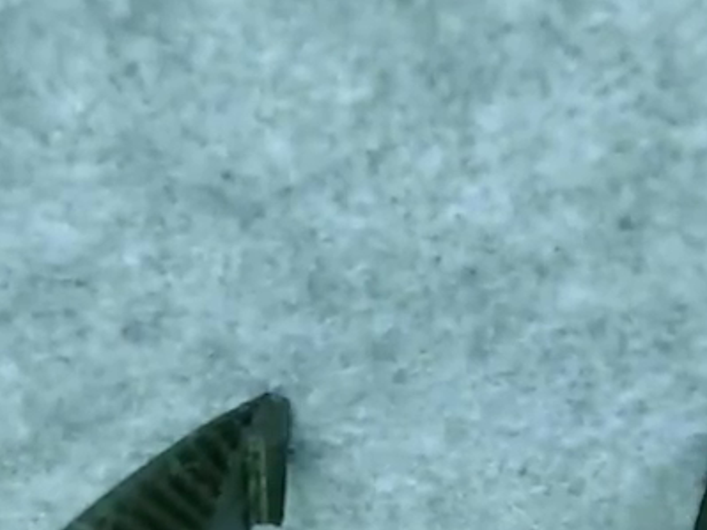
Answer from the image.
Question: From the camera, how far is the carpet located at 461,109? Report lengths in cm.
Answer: 11 cm

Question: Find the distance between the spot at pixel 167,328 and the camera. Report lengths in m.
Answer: 0.12 m

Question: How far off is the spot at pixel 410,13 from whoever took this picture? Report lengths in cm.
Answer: 11 cm

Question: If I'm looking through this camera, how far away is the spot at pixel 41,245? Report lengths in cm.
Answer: 12 cm

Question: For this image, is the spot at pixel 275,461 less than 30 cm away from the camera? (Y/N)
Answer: Y

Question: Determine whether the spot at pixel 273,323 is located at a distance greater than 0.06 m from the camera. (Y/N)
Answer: Y

